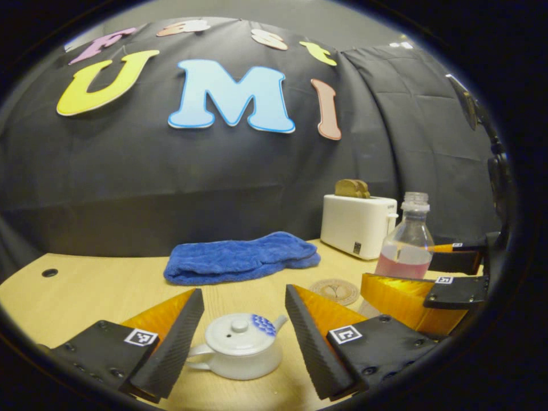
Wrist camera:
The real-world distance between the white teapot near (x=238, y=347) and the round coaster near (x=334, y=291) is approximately 24.3 cm.
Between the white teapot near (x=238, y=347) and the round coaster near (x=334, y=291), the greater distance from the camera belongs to the round coaster.
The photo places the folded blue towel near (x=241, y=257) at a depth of 40.9 cm.
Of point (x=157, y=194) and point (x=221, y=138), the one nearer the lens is point (x=157, y=194).
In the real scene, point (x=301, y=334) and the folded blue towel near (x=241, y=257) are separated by 34.0 cm, point to point.
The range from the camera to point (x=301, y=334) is 8.6 cm.
